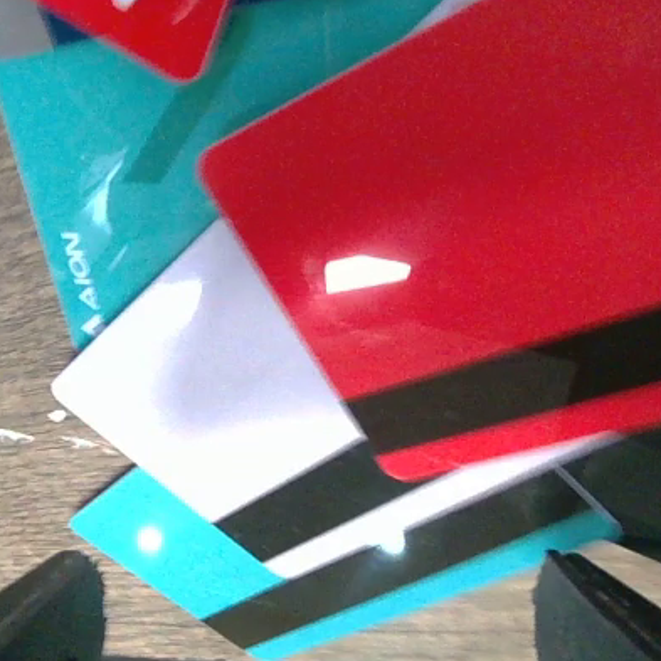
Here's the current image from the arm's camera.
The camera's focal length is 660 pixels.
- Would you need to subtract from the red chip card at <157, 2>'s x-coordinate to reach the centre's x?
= no
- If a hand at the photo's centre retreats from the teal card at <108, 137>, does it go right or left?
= right
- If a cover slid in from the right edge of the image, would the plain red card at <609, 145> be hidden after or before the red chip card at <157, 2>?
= before
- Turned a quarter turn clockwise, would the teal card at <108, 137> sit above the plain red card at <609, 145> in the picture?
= yes
